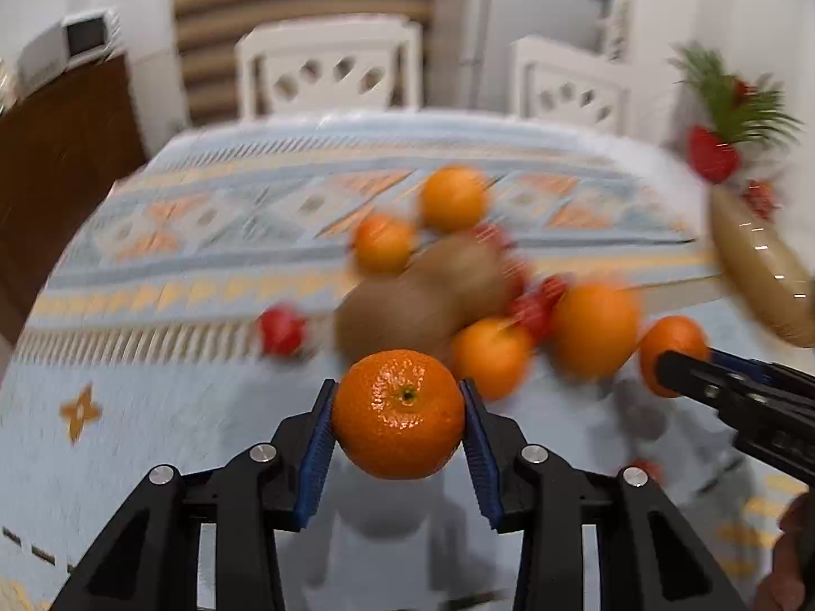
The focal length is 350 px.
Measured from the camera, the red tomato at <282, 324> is 0.180 meters away.
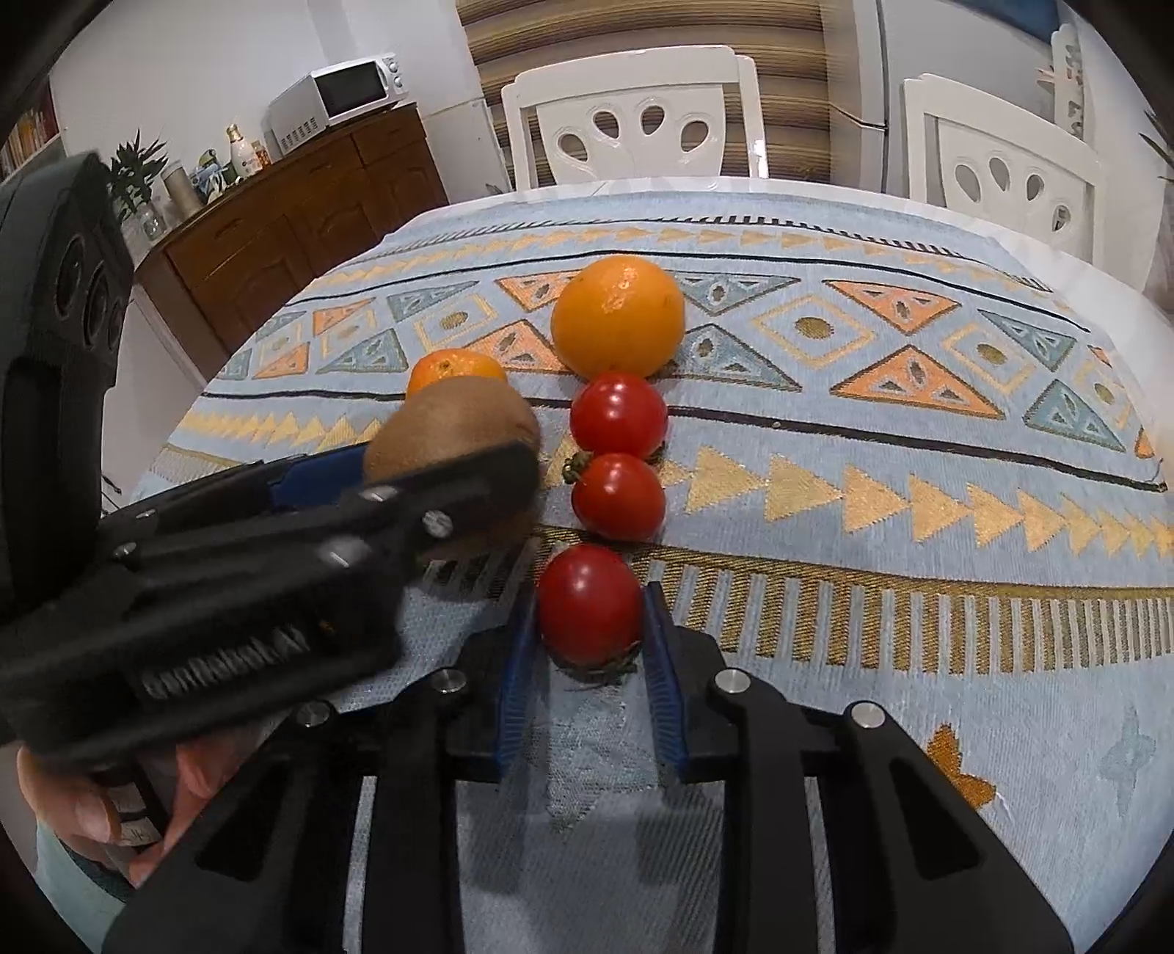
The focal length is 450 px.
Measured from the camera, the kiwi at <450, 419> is 0.119 meters away.
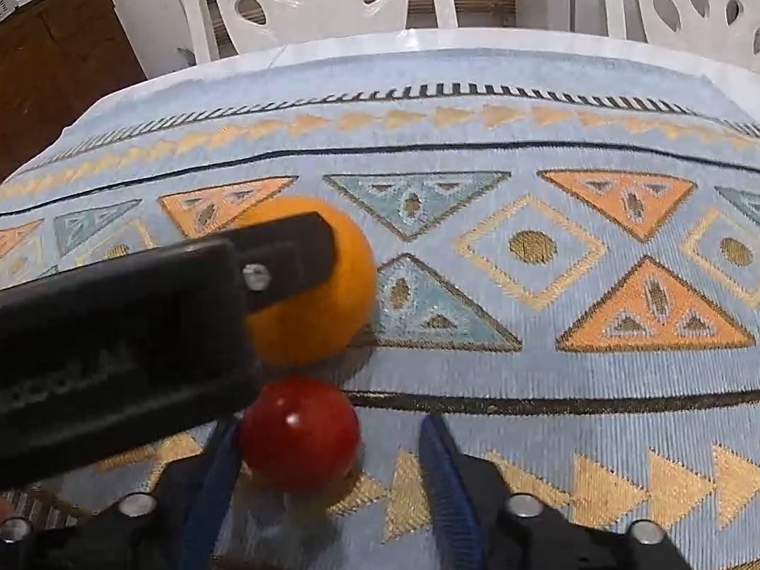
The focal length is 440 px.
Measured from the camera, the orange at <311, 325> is 0.123 meters away.
